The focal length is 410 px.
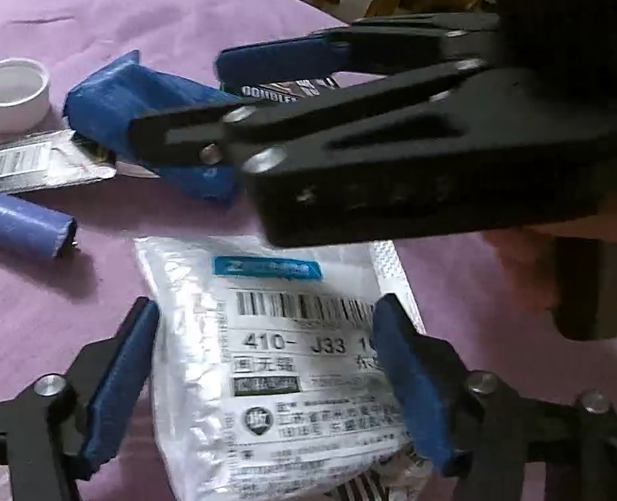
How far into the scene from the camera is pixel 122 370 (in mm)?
90

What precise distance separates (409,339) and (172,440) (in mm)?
67

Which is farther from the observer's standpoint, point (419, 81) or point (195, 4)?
point (195, 4)

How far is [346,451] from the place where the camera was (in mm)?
102

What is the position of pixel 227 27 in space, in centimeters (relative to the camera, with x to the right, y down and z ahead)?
(-5.3, -15.1, 24.9)

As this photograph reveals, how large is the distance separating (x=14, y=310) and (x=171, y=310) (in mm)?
53

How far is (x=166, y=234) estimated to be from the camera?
0.481 feet

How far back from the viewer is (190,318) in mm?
112

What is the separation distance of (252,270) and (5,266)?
0.084 meters

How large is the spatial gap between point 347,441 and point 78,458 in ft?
0.223

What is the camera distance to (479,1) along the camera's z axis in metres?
2.303

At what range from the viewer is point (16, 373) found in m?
0.097

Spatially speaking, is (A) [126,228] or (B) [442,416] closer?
(B) [442,416]

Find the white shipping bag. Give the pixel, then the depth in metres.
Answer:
[284,384], 0.107 metres

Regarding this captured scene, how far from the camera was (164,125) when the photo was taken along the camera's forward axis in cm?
11.0

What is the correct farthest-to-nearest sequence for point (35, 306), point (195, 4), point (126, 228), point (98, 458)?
point (195, 4), point (126, 228), point (35, 306), point (98, 458)

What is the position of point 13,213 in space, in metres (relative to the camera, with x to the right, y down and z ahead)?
(-0.099, -0.010, 0.114)

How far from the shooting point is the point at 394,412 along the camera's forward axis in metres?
0.115
